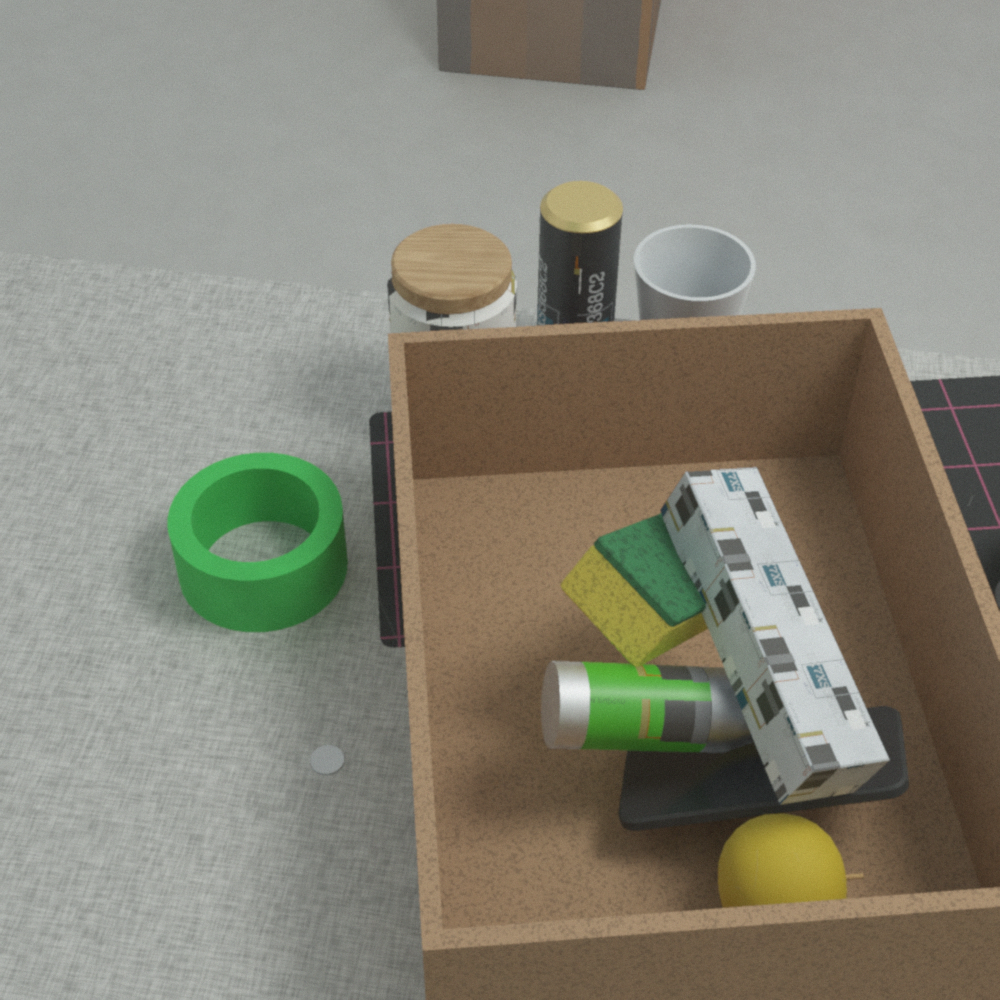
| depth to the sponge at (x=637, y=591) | 31.6 in. |
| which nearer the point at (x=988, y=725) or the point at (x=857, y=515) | The point at (x=988, y=725). |
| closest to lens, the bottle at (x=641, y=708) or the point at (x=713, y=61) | The bottle at (x=641, y=708). |
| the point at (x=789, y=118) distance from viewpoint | 100.5 in. |
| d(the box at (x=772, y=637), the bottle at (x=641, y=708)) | 2.9 in. |
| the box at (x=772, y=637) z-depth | 30.8 in. |
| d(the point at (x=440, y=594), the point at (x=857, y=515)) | 10.7 in. |
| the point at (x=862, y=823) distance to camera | 33.6 in. |
